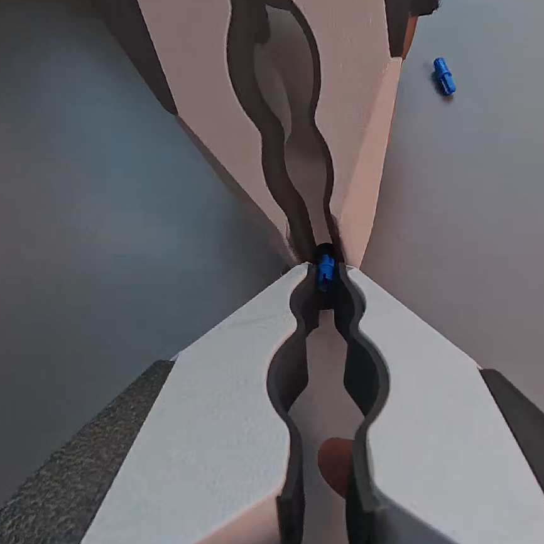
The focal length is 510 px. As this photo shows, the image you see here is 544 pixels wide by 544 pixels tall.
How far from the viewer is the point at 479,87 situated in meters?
0.208

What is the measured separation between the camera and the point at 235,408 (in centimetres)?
8.5

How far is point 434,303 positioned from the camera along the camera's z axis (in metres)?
0.172

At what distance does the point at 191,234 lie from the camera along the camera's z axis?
0.198 m

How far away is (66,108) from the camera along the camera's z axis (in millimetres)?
232

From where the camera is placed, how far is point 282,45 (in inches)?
8.84

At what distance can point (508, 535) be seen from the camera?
60 millimetres
